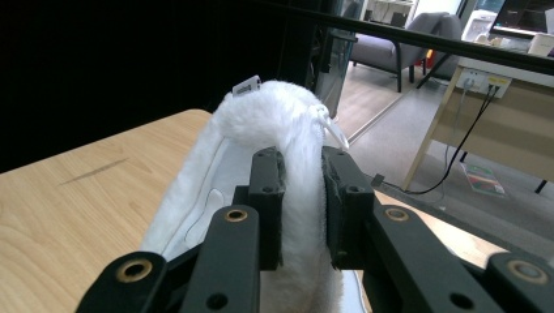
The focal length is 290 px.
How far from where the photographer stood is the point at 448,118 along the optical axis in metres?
1.251

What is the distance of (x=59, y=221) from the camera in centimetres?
31.1

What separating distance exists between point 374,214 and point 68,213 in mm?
365

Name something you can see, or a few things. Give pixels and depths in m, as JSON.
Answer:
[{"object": "white slipper", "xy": [275, 123], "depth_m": 0.121}]

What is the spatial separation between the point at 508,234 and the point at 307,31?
1307 millimetres

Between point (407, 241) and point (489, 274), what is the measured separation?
1.6 centimetres

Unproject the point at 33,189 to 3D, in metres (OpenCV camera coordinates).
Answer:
(-0.297, 0.041, 0.344)

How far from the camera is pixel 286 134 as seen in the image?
0.364 feet

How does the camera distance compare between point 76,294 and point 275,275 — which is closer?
point 275,275

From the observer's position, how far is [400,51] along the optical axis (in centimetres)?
256.2

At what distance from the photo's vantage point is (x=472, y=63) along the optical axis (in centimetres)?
113.3

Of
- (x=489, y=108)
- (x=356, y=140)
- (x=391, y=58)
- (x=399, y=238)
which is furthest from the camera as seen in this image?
(x=391, y=58)

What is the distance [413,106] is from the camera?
8.598 feet

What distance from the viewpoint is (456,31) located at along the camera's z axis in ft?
7.375

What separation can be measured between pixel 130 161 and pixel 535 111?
139.2 centimetres

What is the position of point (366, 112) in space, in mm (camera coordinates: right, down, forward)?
(744, -359, 2341)

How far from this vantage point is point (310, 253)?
8.6 cm

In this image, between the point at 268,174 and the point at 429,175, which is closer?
the point at 268,174
